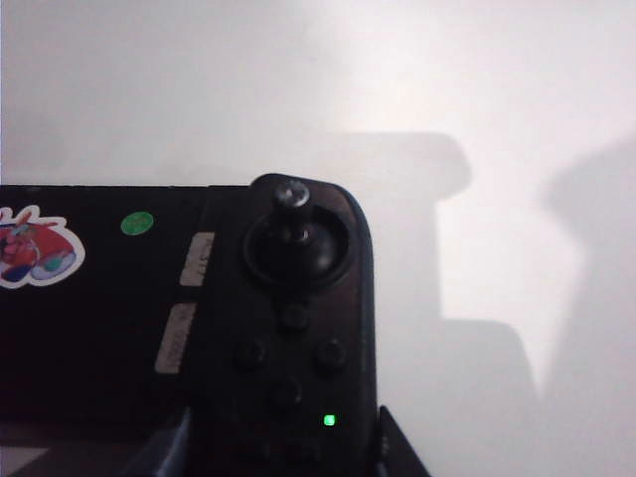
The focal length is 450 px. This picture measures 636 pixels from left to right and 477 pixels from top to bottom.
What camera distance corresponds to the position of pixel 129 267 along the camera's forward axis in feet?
0.436

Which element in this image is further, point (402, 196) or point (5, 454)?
point (402, 196)

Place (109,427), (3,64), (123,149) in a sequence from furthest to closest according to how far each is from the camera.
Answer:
(3,64) → (123,149) → (109,427)

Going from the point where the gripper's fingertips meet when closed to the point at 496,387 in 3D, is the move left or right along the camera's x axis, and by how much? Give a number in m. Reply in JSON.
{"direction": "right", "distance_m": 0.061}

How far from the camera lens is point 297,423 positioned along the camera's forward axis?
9.2cm

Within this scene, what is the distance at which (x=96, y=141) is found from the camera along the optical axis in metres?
0.205

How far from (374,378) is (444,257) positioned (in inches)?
2.93

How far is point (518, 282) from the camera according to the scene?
156 mm

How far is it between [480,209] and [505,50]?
103 millimetres

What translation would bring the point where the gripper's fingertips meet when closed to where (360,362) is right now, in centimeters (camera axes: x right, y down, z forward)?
(1.7, -1.0, 0.4)

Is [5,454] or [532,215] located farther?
[532,215]

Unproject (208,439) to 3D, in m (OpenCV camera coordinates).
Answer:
(-0.024, 0.041, 0.092)

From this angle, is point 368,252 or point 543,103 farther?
point 543,103

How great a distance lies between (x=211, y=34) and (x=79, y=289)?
17.3 centimetres

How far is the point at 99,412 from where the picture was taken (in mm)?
108

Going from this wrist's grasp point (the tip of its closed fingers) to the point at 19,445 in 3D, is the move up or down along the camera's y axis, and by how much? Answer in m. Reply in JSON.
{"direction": "down", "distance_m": 0.021}

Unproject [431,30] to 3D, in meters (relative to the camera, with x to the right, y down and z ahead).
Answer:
(0.057, -0.109, 0.240)

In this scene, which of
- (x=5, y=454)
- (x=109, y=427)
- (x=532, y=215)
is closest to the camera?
(x=109, y=427)

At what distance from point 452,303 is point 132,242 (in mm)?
105

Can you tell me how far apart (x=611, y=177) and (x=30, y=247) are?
0.209 metres

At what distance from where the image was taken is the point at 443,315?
0.494 ft

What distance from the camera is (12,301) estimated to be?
0.419 feet

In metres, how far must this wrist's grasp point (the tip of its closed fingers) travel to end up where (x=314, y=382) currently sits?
0.009

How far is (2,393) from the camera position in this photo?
11.2 cm

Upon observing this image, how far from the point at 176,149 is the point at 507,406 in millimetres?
163

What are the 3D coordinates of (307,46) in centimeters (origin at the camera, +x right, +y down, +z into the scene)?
(-0.9, -10.0, 23.8)

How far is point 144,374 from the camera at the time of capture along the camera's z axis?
11.3 centimetres
